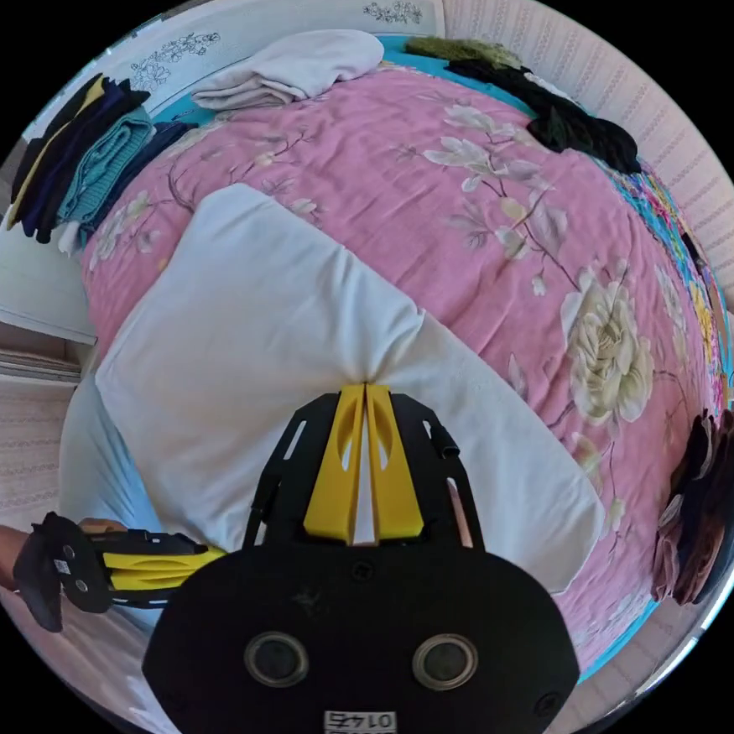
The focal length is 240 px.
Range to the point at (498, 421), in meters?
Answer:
About 0.158 meters from the camera.
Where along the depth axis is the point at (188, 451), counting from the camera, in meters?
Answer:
Approximately 0.156 meters.
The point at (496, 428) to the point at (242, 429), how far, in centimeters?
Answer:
My estimate is 19.1 centimeters.
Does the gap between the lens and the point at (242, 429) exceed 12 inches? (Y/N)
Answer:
N.
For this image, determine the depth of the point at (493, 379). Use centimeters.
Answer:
16.5 centimeters.
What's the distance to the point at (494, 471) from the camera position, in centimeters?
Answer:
Depth: 15.1 centimeters.
